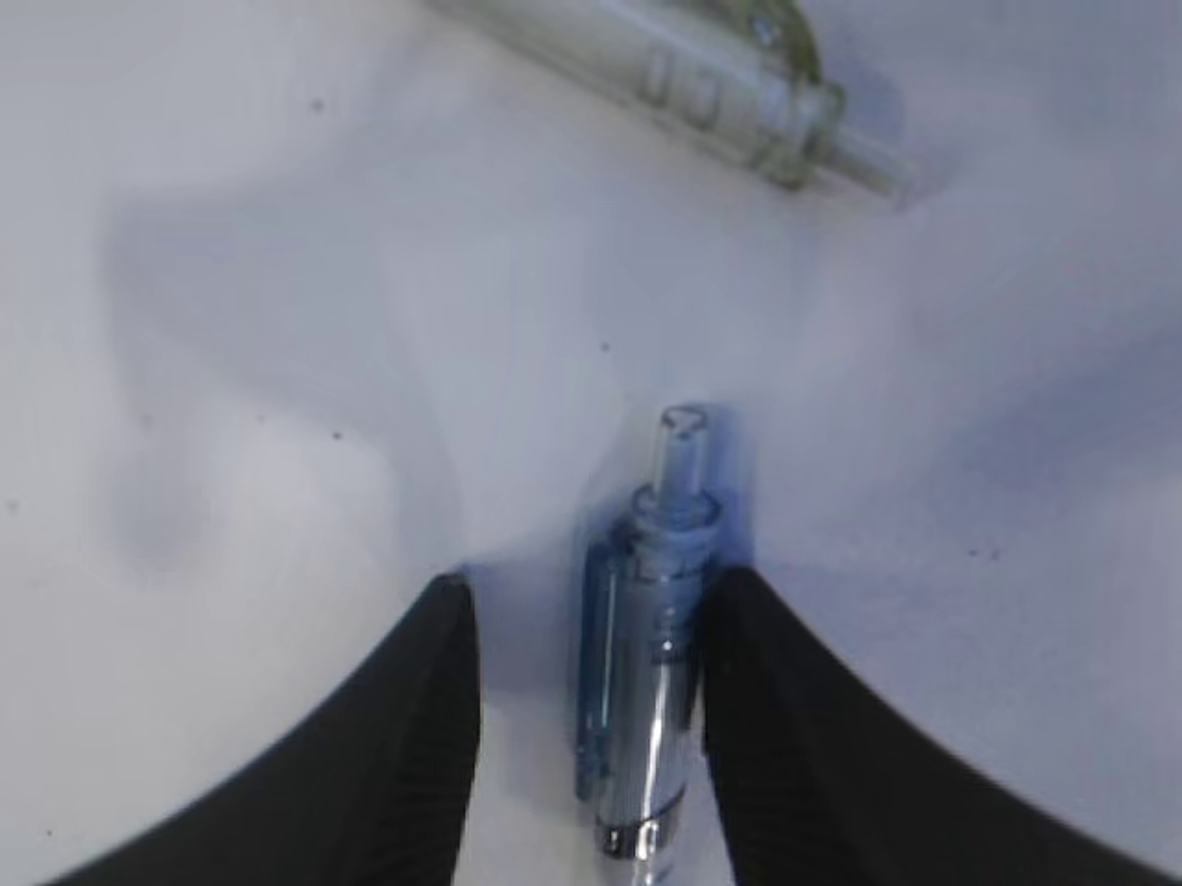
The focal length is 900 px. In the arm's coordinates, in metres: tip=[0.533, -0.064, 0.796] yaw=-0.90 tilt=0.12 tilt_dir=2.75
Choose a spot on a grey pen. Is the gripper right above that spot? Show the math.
Grey pen: at (647, 576)
Where the gripper would land: (585, 598)
Gap right in the image ≈ 0.009 m
Gap up in the image ≈ 0.011 m
Image right, in the arm's axes = (cos(yaw), sin(yaw)) = (cos(-0.90), sin(-0.90)) = (0.622, -0.783)
Image up, in the arm's axes = (-sin(yaw), cos(yaw)) = (0.783, 0.622)
Move = gap right × image right + gap up × image up = 0.009 × (0.622, -0.783) + 0.011 × (0.783, 0.622) = (0.014, 0.000) m
Goal = tip + move = (0.533, -0.064) + (0.014, 0.000) = (0.547, -0.064) m
Distance to move = √(0.014² + 0.000²) = 0.014 m
Lined up (within 0.02 m)? 0.014 < 0.02, so yes
